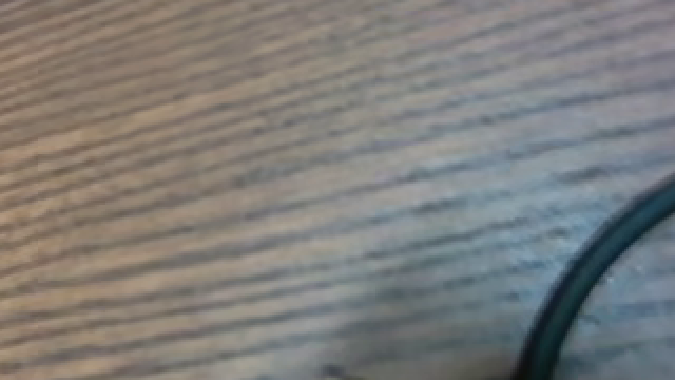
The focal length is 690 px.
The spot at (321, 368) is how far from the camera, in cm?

10.6

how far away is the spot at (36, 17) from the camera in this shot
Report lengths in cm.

13.8

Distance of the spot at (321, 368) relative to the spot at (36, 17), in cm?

9.3

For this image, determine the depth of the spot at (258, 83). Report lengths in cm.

12.4

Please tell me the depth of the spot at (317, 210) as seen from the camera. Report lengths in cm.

11.4

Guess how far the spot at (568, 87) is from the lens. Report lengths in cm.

11.4

